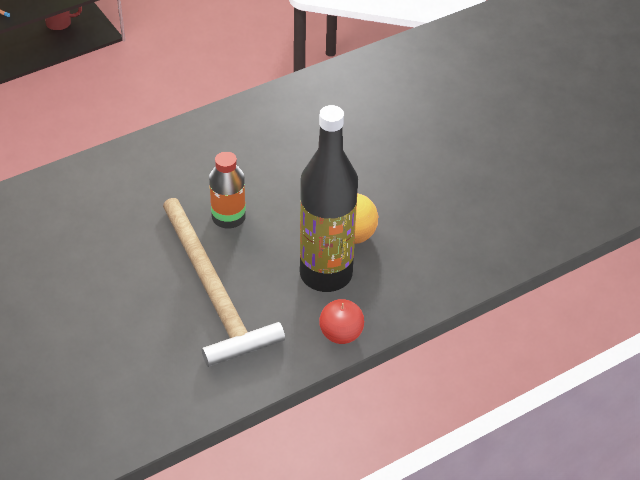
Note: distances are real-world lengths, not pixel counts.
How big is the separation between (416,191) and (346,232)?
0.827 ft

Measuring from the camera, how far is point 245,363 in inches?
64.04

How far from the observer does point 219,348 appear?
161.0 centimetres

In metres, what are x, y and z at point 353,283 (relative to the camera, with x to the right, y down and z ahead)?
(0.048, 0.062, 1.726)

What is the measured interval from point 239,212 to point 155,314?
20.5 centimetres

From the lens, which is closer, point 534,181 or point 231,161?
point 231,161

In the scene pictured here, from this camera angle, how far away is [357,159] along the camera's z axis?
74.74 inches

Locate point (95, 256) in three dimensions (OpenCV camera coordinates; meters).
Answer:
(-0.323, 0.024, 1.751)

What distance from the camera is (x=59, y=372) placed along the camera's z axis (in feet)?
5.285

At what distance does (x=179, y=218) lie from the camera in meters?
1.770

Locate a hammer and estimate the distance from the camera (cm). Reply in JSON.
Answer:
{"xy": [219, 297], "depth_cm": 167.1}

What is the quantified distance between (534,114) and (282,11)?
63.30 inches

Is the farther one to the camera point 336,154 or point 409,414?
point 409,414

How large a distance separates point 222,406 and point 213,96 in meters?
1.733

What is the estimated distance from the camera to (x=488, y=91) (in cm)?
201.5

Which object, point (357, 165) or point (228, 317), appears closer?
point (228, 317)

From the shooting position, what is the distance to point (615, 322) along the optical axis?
270.8 cm

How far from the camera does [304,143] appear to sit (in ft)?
6.302
